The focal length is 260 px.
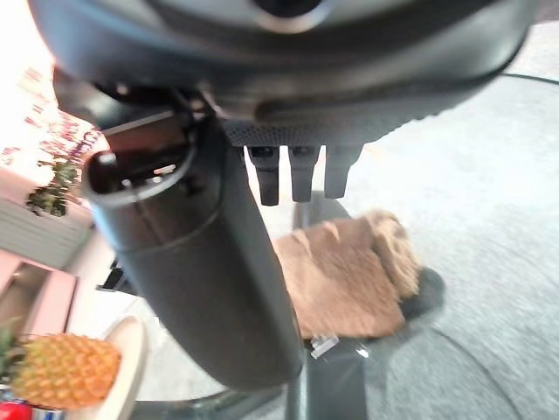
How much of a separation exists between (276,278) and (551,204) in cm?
59.7

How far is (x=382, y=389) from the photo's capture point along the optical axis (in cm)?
49.3

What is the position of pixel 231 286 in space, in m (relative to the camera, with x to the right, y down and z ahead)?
(-0.012, 0.018, 0.070)

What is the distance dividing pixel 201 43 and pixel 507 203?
25.07 inches

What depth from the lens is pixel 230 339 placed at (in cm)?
7.9

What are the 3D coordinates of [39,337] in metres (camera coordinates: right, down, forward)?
(-0.337, 0.170, 0.373)

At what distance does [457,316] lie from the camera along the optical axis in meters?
0.465

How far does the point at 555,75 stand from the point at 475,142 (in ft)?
0.653

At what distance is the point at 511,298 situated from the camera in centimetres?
42.6

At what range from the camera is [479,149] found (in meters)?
0.594

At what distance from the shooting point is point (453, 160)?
2.045 ft

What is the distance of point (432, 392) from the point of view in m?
0.437

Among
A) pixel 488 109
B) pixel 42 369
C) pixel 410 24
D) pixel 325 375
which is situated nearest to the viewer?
pixel 410 24

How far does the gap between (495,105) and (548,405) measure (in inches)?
23.77

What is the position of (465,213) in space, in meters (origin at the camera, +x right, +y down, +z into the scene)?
(0.385, -0.009, 0.543)

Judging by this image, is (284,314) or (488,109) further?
(488,109)

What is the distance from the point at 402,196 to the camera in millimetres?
672

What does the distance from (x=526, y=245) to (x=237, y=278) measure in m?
0.575

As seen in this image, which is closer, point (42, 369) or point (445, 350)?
point (42, 369)

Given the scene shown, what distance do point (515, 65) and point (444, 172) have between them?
0.322m

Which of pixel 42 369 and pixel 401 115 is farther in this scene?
pixel 42 369

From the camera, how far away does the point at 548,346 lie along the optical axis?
0.371 m

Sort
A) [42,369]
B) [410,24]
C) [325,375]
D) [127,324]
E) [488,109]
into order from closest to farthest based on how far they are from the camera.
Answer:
[410,24]
[325,375]
[42,369]
[127,324]
[488,109]
